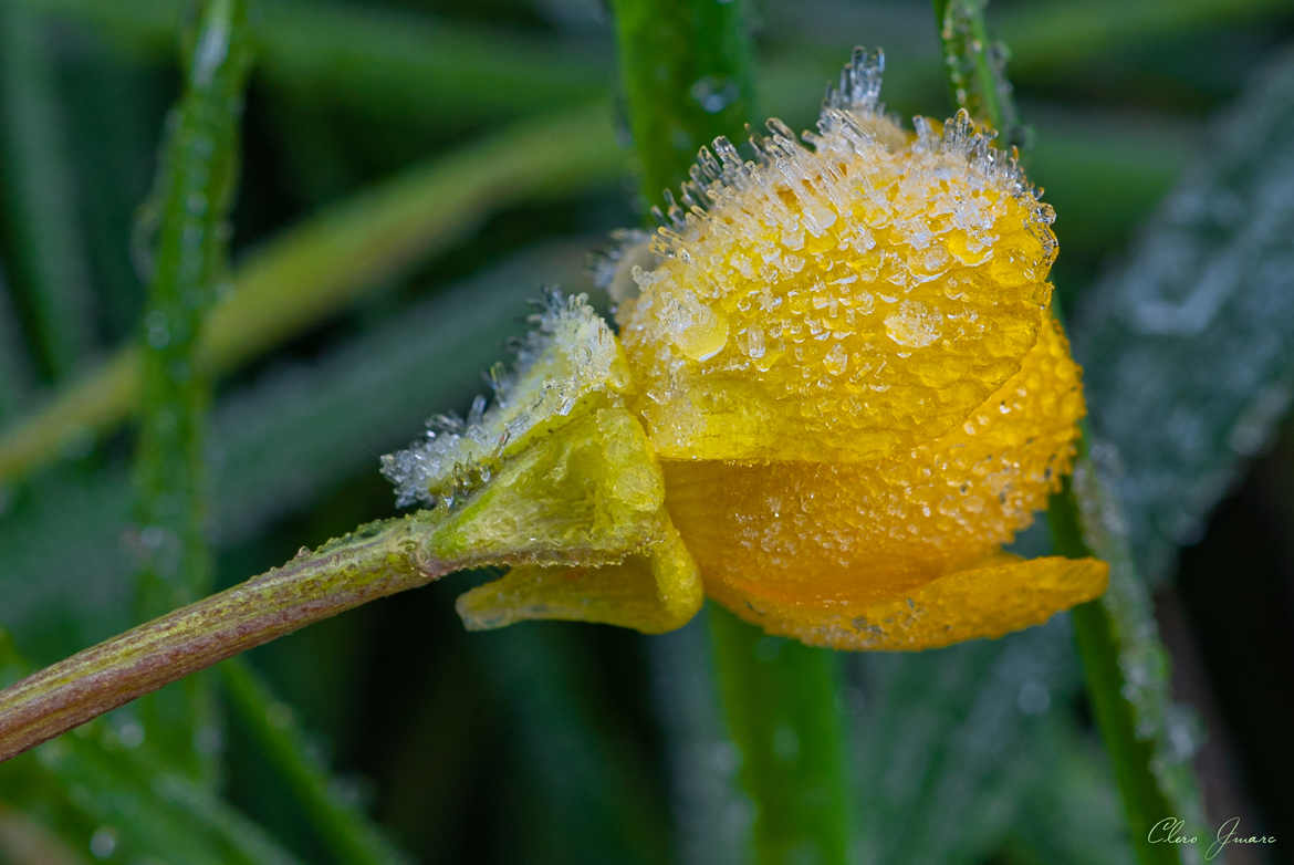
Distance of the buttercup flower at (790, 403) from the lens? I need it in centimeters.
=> 4.0 centimeters
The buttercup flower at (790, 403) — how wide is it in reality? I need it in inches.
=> 0.4 inches
